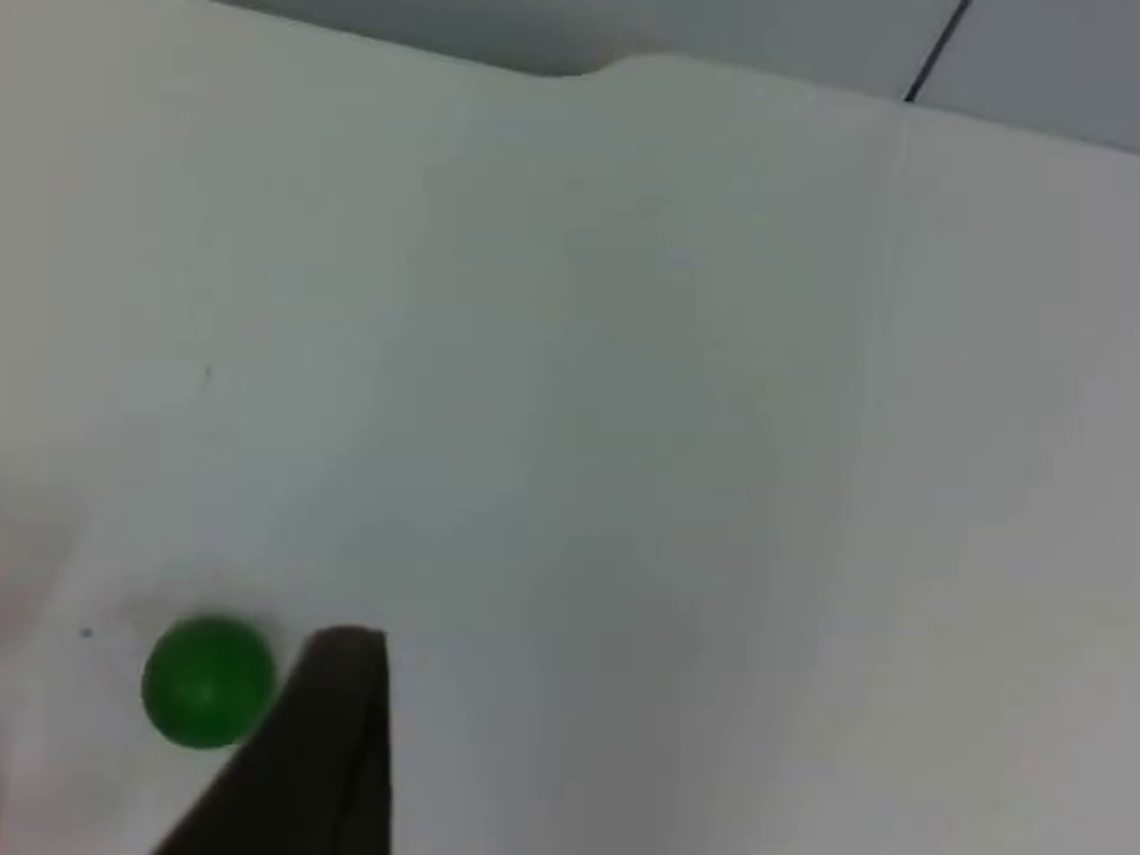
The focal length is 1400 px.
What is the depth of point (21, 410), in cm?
54.2
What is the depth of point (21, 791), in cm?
47.8
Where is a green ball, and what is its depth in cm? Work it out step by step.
Location: (210, 669)
Edge pixels: (208, 617), (208, 748)
Size in the image = 748 - 617 = 131 px
True size: about 4.2 cm
Distance from the camera = focal length * true size / size in the image = 1400 * 4.2 / 131 = 44.9 cm
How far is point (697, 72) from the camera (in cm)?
64.1
